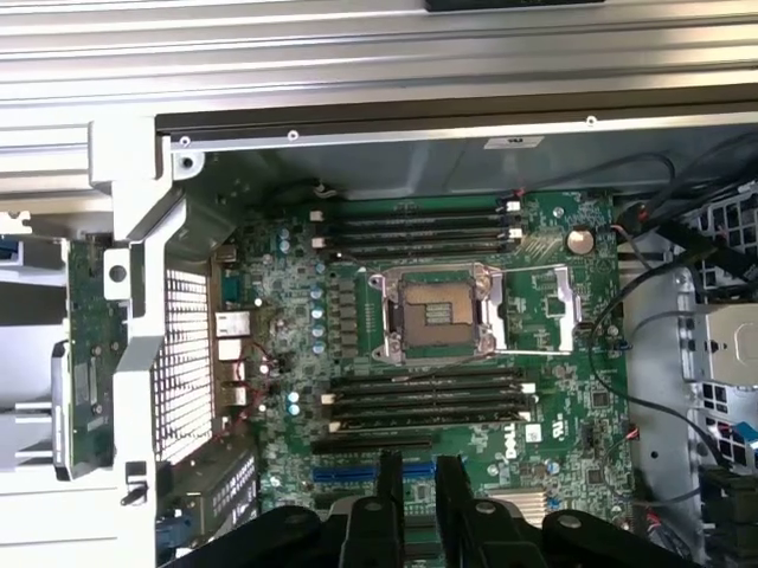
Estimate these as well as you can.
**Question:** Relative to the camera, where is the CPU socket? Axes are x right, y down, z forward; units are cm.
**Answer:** (4.8, 1.4, 35.6)

